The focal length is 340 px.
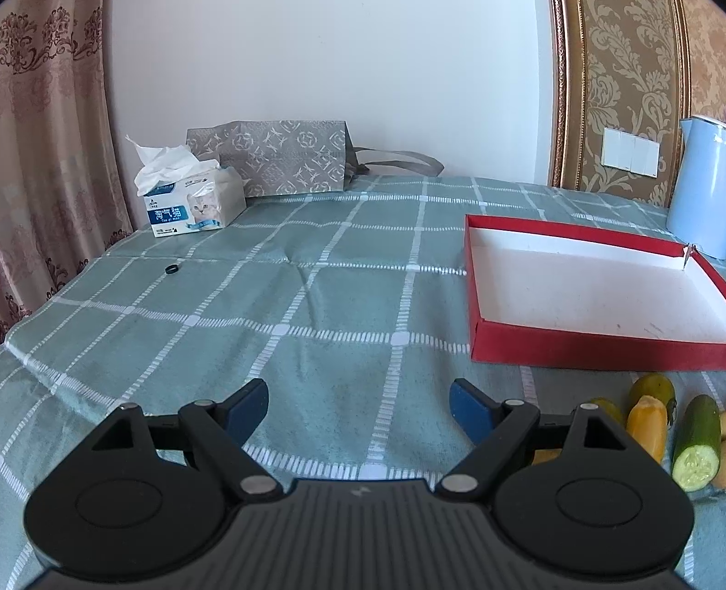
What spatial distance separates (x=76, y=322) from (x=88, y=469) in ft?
1.106

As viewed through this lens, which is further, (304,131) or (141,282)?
(304,131)

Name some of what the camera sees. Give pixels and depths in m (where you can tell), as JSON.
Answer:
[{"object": "tray", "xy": [593, 352], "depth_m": 0.185}, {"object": "small black ring", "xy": [171, 269]}, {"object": "tissue box", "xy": [194, 202], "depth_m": 0.422}, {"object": "round fruit", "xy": [653, 388]}, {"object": "cucumber", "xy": [696, 441]}, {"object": "grey patterned bag", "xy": [281, 157], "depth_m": 0.515}]

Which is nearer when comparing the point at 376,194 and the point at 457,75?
the point at 376,194

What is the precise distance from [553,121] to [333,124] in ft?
1.545

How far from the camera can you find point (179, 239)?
437 mm

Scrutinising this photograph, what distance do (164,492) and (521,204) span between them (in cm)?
55.3

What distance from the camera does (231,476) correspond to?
0.060m

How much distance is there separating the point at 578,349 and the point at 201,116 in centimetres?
99.2

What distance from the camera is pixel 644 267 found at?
301mm

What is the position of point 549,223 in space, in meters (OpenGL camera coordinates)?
(0.203, 0.078, -0.329)

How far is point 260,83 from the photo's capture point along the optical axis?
721 mm

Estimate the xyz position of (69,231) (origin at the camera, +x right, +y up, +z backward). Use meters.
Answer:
(-0.874, 0.195, -0.727)

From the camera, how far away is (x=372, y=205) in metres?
0.485

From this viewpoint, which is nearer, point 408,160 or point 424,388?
point 424,388

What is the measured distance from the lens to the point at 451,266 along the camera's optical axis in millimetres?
324

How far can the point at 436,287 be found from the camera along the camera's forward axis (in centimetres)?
29.3

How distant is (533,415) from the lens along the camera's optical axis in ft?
0.283
